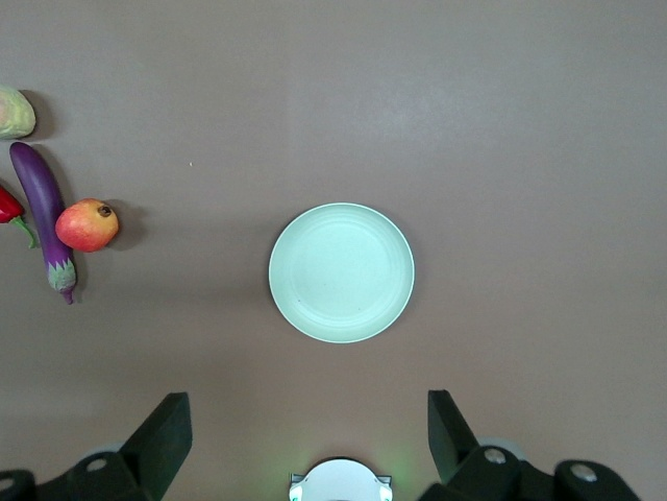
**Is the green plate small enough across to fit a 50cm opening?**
yes

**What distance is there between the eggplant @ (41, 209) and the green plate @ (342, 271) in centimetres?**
45.4

